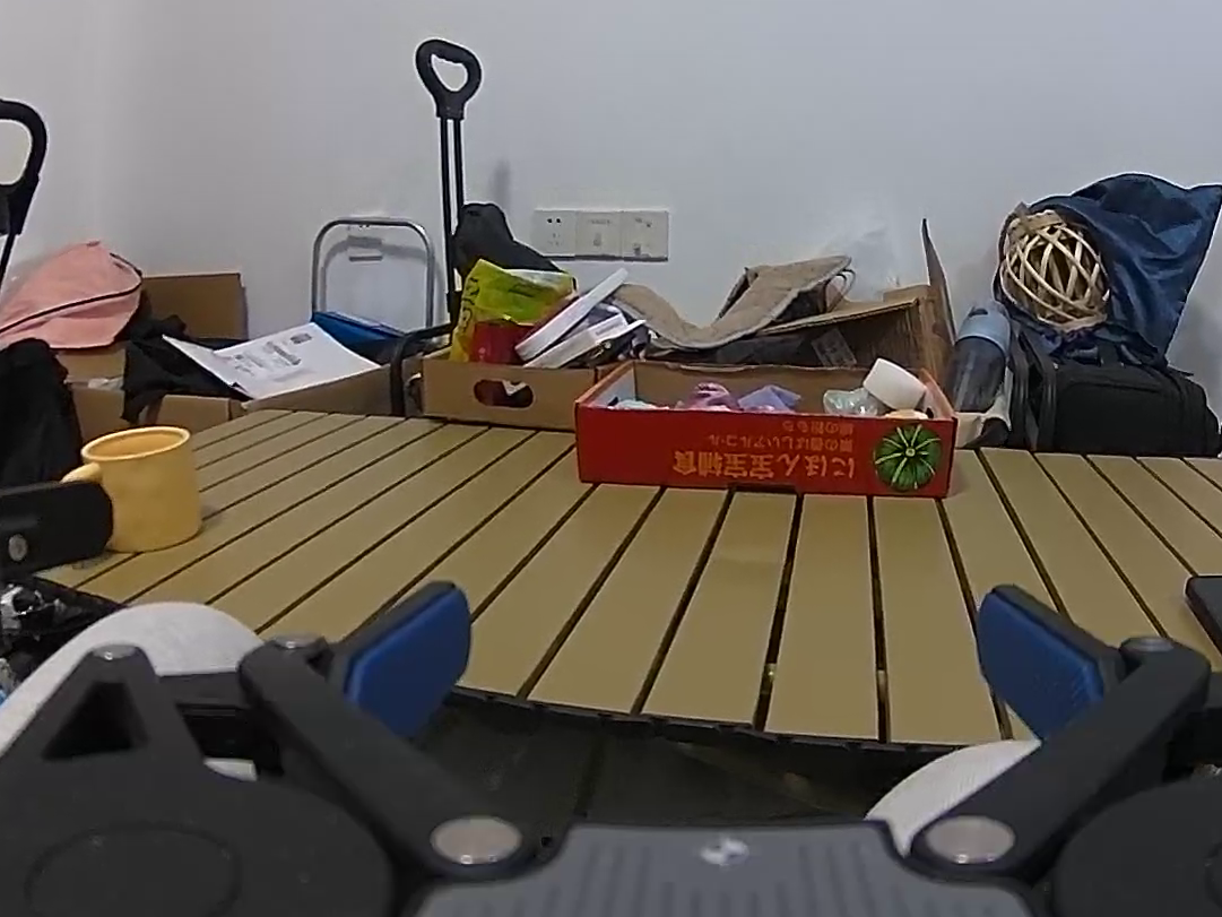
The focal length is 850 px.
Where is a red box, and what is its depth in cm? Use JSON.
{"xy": [808, 449], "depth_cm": 69.5}
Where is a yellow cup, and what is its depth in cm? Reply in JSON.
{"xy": [148, 469], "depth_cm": 50.8}
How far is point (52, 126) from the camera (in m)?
1.48
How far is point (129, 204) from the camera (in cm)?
162.7
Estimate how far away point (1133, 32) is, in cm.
123.9
